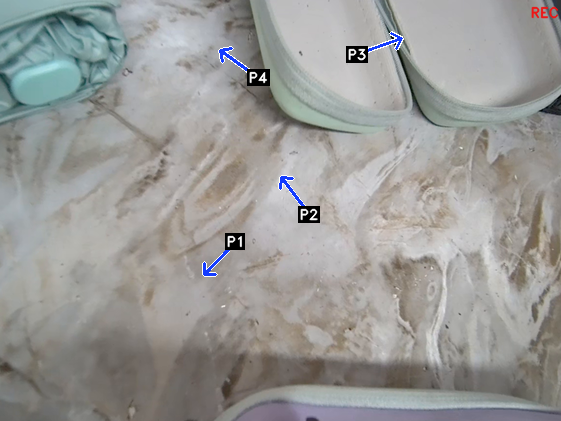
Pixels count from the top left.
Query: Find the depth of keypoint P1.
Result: 12.3cm, roughly.
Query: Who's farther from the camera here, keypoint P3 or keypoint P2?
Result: The farther one is keypoint P3.
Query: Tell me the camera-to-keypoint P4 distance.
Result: Looks like 16.0cm.
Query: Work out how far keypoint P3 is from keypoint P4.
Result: My estimate is 9.9cm.
